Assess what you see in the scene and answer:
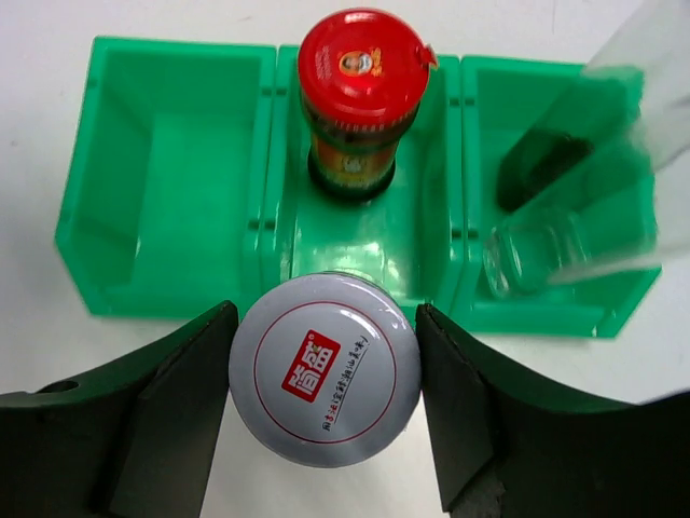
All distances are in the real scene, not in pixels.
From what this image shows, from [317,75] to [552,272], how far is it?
0.204 meters

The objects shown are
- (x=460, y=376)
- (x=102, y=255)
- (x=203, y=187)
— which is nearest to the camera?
(x=460, y=376)

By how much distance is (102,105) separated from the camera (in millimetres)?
269

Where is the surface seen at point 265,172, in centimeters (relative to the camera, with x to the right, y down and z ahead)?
(-4.8, -5.7, 25.6)

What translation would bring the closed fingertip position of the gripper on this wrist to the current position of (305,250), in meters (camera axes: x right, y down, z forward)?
(-0.024, -0.028, 0.175)

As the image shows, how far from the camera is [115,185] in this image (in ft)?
0.951

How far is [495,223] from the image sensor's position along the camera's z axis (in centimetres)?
33.4

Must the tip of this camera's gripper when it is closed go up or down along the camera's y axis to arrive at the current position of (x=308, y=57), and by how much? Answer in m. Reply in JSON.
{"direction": "up", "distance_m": 0.118}

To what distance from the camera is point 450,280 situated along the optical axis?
0.257 meters

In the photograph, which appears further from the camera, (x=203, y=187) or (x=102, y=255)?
(x=203, y=187)

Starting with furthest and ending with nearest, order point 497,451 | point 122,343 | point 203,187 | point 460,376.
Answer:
1. point 203,187
2. point 122,343
3. point 460,376
4. point 497,451

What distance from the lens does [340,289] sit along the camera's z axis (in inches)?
4.89

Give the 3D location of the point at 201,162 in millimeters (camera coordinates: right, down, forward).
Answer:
(-116, -83, 337)

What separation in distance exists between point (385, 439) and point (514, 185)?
24.1 centimetres

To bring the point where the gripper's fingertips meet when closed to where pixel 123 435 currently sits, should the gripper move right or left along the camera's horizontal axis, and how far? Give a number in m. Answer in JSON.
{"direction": "left", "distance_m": 0.032}

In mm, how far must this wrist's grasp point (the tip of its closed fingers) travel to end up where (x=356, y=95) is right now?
111

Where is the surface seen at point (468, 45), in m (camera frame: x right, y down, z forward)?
(0.108, -0.193, 0.369)

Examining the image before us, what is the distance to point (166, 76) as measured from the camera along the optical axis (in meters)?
0.291

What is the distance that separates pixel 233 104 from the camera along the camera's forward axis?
1.049 feet

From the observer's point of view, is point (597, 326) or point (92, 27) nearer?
point (597, 326)

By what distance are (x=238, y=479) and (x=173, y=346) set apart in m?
0.236

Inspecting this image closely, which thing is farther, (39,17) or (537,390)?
(39,17)

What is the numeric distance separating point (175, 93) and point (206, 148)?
46mm

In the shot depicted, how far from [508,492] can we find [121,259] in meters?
0.301

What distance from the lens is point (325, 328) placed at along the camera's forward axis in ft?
0.402

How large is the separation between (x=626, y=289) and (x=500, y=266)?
7.8 cm

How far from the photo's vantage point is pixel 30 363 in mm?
305
